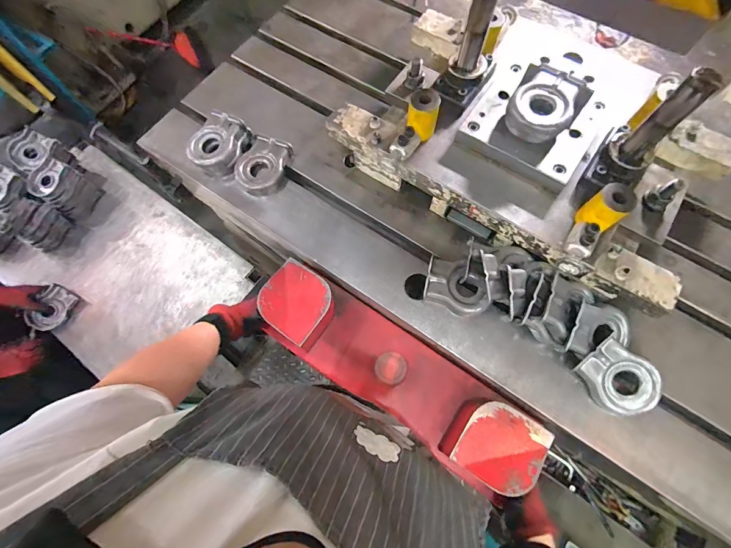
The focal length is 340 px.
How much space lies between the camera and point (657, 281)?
534mm

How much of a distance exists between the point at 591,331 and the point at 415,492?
0.432 meters

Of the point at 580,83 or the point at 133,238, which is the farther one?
the point at 133,238

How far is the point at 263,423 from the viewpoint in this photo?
10.32 inches

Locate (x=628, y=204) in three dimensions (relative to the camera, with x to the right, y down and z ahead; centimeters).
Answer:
(37.0, -9.8, 47.9)

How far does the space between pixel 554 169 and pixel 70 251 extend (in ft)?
4.566

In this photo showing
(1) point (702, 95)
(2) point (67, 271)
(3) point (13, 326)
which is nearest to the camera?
(1) point (702, 95)

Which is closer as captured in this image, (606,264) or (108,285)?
(606,264)

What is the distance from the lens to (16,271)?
3.538ft

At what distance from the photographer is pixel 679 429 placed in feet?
1.763

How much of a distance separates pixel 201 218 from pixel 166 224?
0.766m

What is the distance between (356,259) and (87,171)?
3.838 ft

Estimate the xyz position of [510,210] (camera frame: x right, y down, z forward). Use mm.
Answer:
(245, -108, 574)

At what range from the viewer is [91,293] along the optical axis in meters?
1.067

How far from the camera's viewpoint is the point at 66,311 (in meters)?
1.020

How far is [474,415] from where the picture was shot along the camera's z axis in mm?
536

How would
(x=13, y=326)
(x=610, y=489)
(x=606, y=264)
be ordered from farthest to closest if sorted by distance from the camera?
(x=13, y=326)
(x=610, y=489)
(x=606, y=264)

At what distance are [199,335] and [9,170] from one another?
3.526ft

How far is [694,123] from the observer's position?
0.610m

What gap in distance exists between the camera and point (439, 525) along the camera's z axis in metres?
0.253

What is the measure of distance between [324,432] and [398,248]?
0.429 meters

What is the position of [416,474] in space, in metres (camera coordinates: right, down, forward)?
(0.043, 0.170, 0.288)
